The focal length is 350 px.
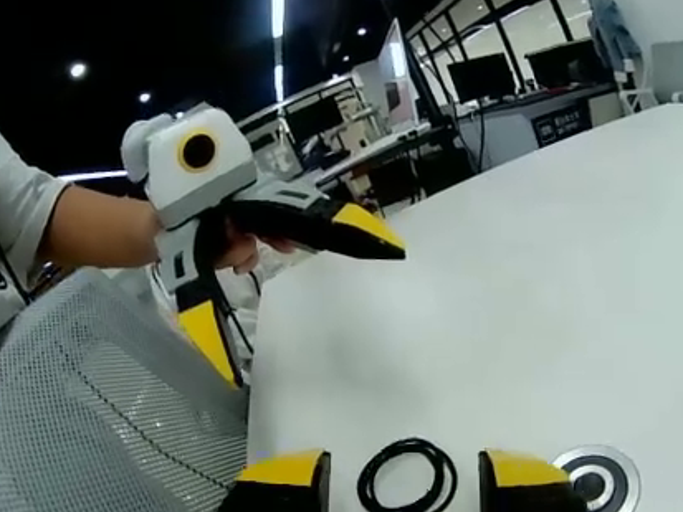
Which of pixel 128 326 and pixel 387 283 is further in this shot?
pixel 387 283

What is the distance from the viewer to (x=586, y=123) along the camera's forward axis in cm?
165.2

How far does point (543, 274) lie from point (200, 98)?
482.7cm

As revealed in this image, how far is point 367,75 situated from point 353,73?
0.707 feet

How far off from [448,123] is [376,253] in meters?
0.649

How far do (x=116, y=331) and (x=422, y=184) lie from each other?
8.916 ft

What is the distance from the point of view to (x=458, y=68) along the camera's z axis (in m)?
2.248

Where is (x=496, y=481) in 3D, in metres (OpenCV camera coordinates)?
(0.039, 0.059, 0.071)

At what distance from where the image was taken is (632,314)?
160mm

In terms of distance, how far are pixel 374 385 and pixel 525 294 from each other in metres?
0.132

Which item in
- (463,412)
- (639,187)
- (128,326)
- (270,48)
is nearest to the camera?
(463,412)

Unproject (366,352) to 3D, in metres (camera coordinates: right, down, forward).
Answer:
(0.019, 0.077, 0.272)

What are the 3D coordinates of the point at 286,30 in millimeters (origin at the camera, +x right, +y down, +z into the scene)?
(-706, -2566, 3362)

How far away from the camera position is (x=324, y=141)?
12.675ft

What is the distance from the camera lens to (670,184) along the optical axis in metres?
0.264

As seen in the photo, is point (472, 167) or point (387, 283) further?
point (472, 167)

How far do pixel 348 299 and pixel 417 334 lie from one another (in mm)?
130

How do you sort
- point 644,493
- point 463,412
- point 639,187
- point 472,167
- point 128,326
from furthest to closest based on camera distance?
1. point 472,167
2. point 639,187
3. point 128,326
4. point 463,412
5. point 644,493

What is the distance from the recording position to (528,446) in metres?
0.130

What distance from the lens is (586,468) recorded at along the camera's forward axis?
0.089m

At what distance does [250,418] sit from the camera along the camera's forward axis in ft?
0.848

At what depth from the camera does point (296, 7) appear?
9.694 feet
